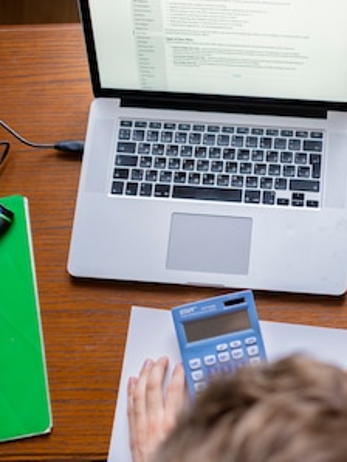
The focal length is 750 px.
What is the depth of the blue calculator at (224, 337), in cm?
85.8
